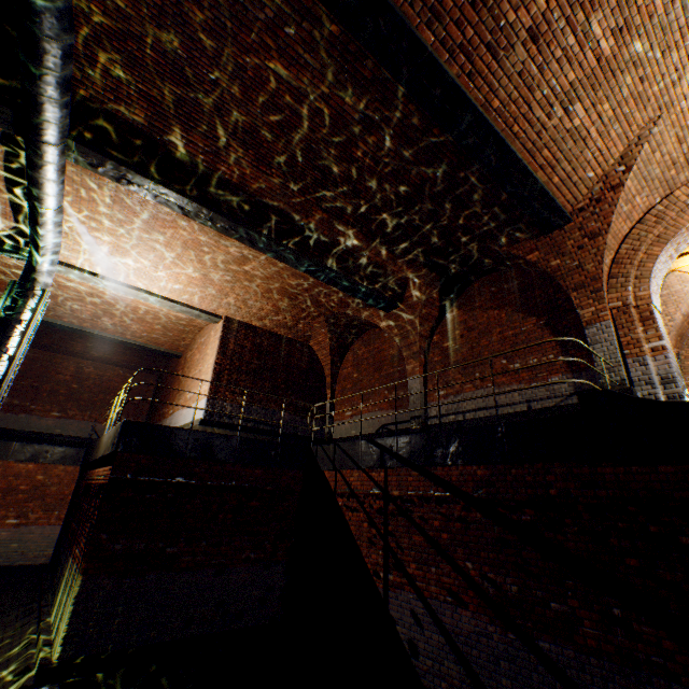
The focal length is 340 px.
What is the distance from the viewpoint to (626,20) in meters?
4.69

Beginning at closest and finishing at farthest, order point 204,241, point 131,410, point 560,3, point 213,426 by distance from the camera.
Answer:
point 560,3
point 204,241
point 213,426
point 131,410

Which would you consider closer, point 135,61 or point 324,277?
point 135,61

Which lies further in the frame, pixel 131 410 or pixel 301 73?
pixel 131 410

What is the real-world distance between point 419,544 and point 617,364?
526cm

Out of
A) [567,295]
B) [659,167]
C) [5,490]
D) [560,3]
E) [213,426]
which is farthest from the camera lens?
[5,490]

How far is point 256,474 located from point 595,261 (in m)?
9.58

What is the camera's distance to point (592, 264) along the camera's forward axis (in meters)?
7.44

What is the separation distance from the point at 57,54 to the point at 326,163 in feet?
13.9

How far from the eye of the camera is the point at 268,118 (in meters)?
6.17

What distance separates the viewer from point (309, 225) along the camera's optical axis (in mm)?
8344

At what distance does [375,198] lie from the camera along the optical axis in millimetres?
7695

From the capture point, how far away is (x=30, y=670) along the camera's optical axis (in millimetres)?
6215

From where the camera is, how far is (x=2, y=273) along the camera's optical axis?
11.3 m

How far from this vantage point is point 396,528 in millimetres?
7270

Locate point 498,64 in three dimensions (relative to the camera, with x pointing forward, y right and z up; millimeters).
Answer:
(5035, 2258, 4099)

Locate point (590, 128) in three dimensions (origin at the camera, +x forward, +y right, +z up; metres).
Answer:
(5.93, 4.23, 3.71)

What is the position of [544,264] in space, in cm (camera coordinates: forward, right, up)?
(808, 468, 188)

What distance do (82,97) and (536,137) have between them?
7782 millimetres

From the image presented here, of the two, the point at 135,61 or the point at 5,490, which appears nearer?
the point at 135,61

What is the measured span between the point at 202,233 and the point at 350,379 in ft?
24.9

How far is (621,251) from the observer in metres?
7.36

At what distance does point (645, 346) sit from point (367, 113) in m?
6.81
